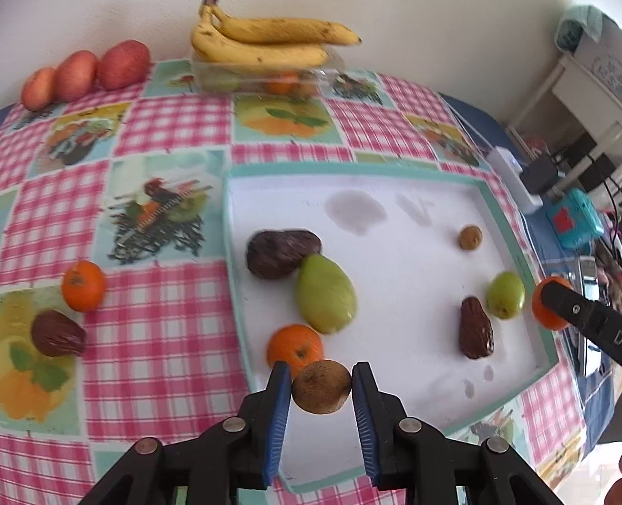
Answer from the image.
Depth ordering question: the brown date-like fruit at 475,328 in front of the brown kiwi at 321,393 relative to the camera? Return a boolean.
false

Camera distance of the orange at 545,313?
about 14.5 cm

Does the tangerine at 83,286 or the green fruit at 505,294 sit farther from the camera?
the green fruit

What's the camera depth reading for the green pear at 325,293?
about 17.3 cm

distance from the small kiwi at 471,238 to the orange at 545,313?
about 12.1 cm

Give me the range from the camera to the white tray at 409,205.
about 27.8 cm

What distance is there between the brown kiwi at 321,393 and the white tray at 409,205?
about 22.0 cm

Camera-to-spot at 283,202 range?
about 24.1 cm

